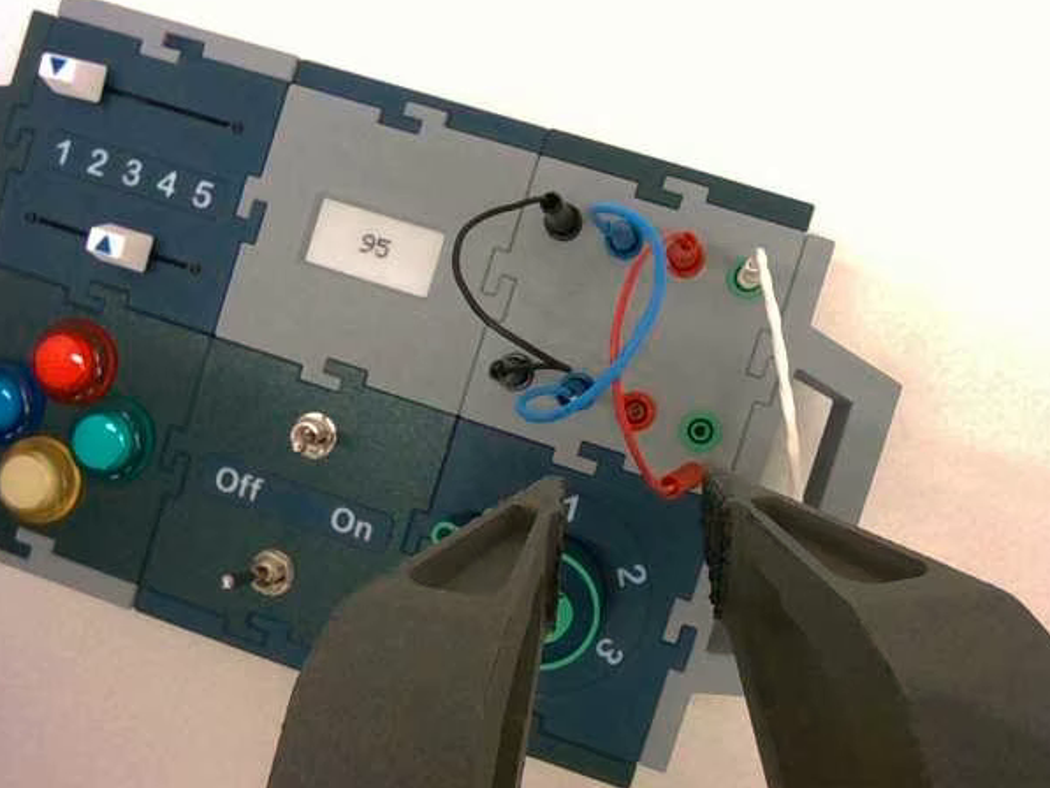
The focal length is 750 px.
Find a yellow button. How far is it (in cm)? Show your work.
Position in the image: (39, 482)
Edges: (37, 437), (37, 523)
Span in pixels = 523 − 437 = 86 px
Actual span ≈ 3.3 cm
Distance = focal length × actual span / span in pixels = 750 × 3.3 / 86 = 28.8 cm
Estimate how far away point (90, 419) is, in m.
0.28
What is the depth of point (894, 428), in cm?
27.4
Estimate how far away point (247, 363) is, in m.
0.28
